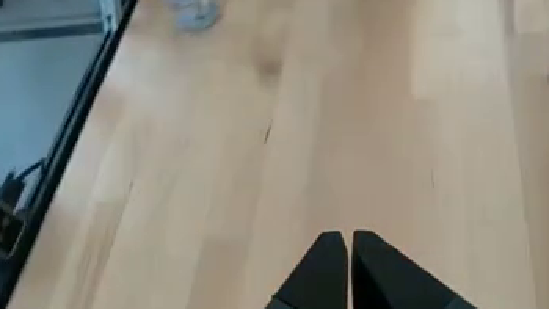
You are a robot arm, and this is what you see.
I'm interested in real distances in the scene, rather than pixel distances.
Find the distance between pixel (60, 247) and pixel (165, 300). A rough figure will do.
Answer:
roughly 138 mm
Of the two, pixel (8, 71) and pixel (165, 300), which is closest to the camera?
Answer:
pixel (165, 300)
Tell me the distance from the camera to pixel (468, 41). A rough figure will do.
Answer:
roughly 542 mm
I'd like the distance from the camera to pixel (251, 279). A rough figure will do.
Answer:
roughly 442 mm
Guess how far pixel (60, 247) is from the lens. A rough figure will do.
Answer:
roughly 515 mm
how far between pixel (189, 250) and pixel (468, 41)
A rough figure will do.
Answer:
roughly 359 mm
